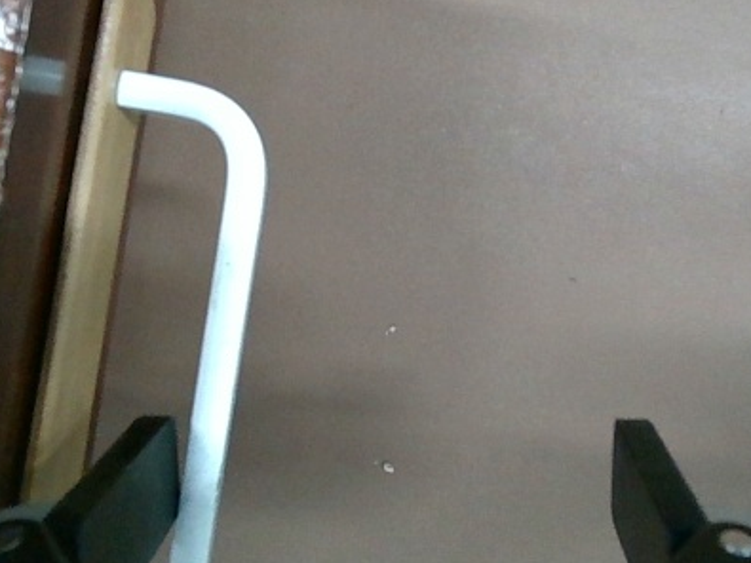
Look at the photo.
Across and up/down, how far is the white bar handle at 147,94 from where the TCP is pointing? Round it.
5 centimeters left and 8 centimeters up to line up with the white bar handle at 147,94.
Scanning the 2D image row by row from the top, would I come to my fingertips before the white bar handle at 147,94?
No.
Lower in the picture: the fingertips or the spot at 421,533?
The spot at 421,533 is lower in the picture.
